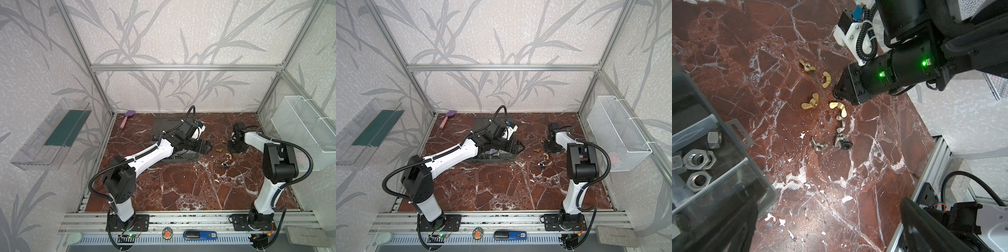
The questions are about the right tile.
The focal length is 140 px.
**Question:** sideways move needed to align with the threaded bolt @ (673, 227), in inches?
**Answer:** Looks like 7.0 in left.

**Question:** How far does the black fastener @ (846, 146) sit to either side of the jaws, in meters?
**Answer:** Should be 0.041 m right.

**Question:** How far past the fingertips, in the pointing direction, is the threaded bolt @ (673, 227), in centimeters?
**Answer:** I'd say 3.6 cm.

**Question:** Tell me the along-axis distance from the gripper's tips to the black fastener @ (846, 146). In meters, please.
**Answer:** Still 0.207 m.

